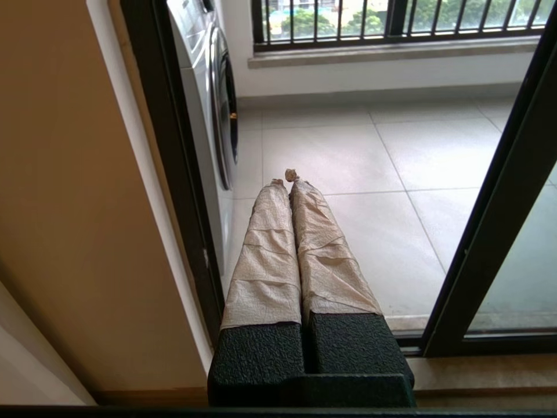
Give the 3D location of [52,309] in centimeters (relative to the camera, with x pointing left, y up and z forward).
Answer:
(41.4, -18.5, 65.4)

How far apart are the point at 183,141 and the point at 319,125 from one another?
1.489m

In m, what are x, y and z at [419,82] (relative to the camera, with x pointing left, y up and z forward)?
(-0.785, 0.712, 2.163)

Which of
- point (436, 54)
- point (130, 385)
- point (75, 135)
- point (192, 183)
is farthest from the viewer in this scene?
point (436, 54)

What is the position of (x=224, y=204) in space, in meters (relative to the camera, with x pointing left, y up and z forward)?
(0.172, 0.013, 1.176)

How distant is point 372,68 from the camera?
2.101m

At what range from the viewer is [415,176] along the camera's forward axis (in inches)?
64.54

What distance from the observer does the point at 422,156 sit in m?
1.740

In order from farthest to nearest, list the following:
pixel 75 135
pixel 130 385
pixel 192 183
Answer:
pixel 130 385, pixel 192 183, pixel 75 135

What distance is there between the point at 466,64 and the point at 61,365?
2.296 meters

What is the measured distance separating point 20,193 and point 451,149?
5.689ft

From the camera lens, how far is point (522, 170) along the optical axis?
2.068 feet

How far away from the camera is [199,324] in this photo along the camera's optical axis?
821 mm

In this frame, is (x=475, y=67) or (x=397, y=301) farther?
(x=475, y=67)

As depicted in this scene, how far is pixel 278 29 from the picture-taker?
2066mm

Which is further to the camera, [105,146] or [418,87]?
[418,87]

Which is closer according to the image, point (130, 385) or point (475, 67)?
point (130, 385)

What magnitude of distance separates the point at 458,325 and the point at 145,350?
2.367ft

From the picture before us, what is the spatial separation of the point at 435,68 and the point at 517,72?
1.513 feet

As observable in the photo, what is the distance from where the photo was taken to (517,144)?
0.606 metres

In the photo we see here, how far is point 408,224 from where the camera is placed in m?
1.432

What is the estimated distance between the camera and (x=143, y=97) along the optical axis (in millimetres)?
482

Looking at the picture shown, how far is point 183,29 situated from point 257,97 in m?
1.465
